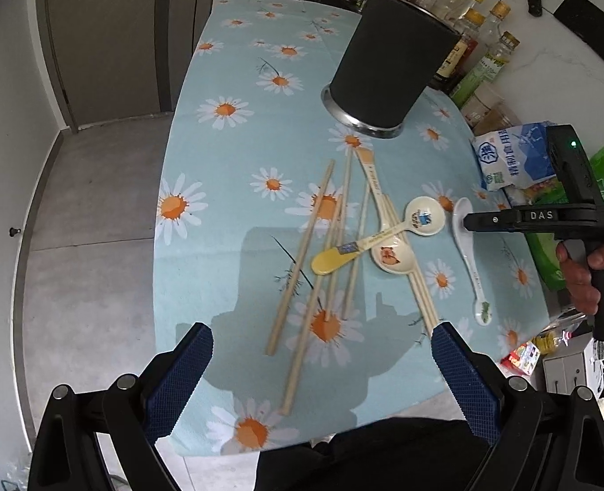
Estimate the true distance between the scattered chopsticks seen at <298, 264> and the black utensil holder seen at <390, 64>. 8.7 inches
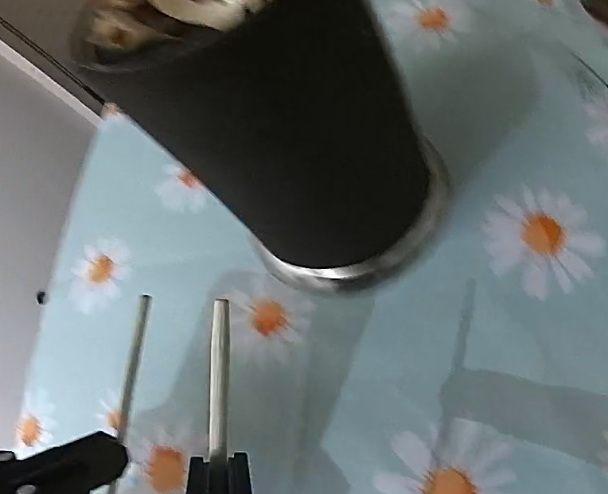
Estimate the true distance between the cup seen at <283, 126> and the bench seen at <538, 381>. 6.1 inches
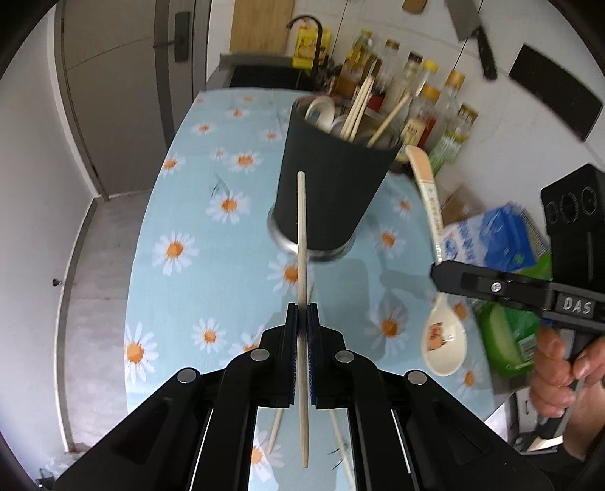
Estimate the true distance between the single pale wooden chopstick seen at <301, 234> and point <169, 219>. 9.1 inches
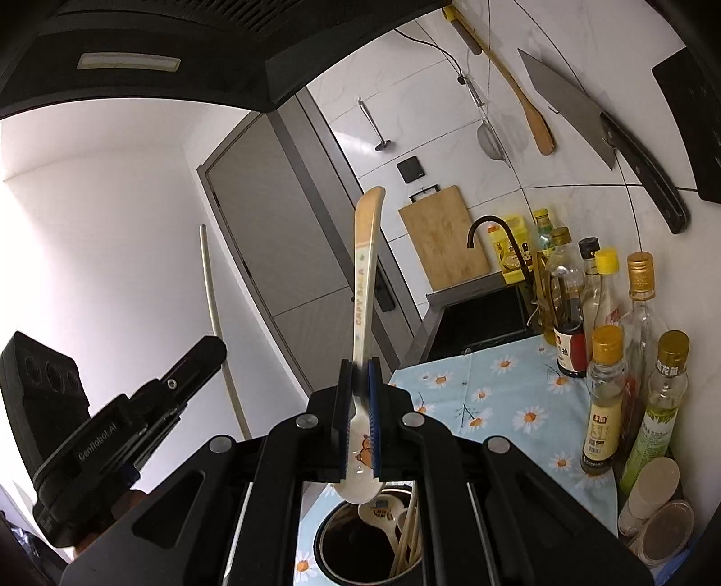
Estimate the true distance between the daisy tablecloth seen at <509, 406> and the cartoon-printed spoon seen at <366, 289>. 17.4 inches
